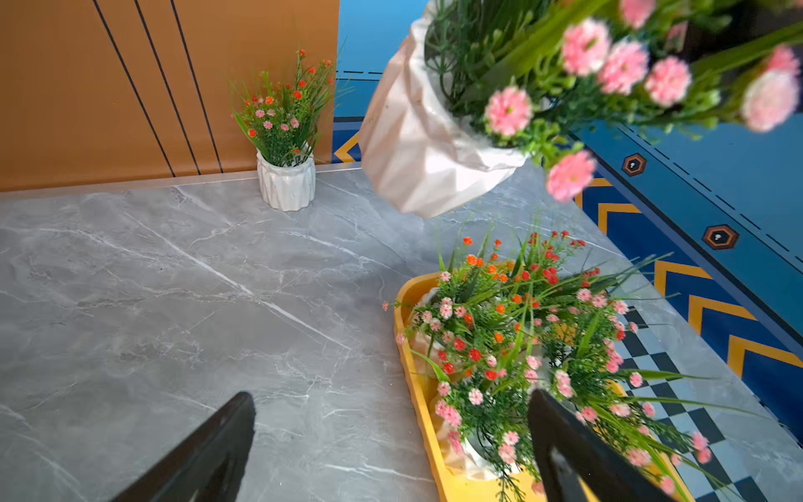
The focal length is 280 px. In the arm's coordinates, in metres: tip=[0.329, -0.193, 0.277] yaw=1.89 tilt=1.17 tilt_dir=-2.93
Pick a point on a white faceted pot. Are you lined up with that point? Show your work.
White faceted pot: at (417, 152)
Going straight down, the gripper lands at: (334, 465)
Gap right in the picture ≈ 0.007 m
Gap up in the picture ≈ 0.103 m
Picture right, in the arm's axes = (cos(yaw), sin(yaw)) = (cos(1.89), sin(1.89)) = (-0.314, 0.949)
Picture up, in the arm's axes = (-sin(yaw), cos(yaw)) = (-0.949, -0.314)
Move = gap right * picture right + gap up * picture up = 0.007 * (-0.314, 0.949) + 0.103 * (-0.949, -0.314) = (-0.100, -0.026) m
Goal = tip + move = (0.329, -0.193) + (-0.100, -0.026) = (0.229, -0.219) m
Length of the move = sqrt((-0.100)^2 + (-0.026)^2) = 0.103 m
Lined up (within 0.02 m)? 0.103 >= 0.02, so no
